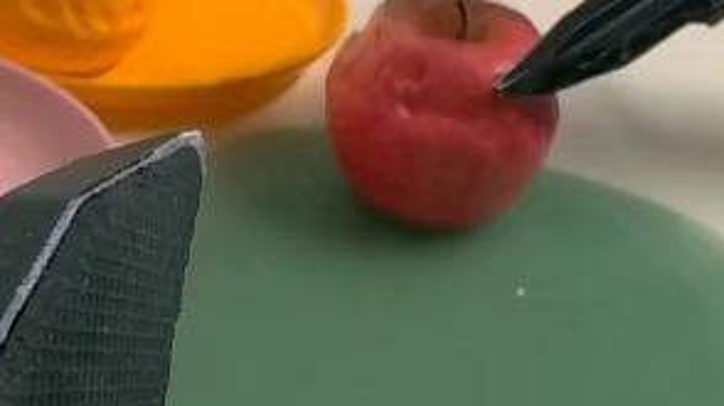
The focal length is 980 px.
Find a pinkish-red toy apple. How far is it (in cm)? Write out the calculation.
Location: (434, 146)
Opposite edges: (326, 113), (557, 113)
Apparent size = 557 − 326 = 231 px
Real size ≈ 7.5 cm
Distance = focal length × real size ÷ apparent size = 980 × 7.5 ÷ 231 = 31.8 cm
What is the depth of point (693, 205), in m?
0.378
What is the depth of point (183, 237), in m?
0.096
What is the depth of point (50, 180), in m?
0.079
